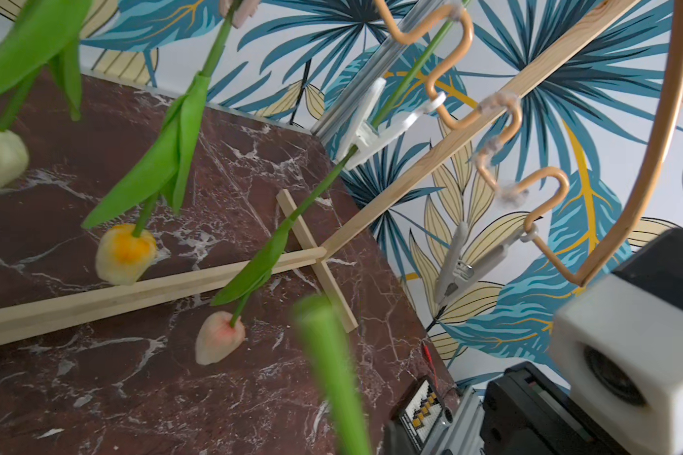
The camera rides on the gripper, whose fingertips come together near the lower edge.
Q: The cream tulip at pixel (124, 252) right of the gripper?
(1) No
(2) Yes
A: 1
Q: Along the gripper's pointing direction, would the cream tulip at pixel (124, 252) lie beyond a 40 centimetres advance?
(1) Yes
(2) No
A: 2
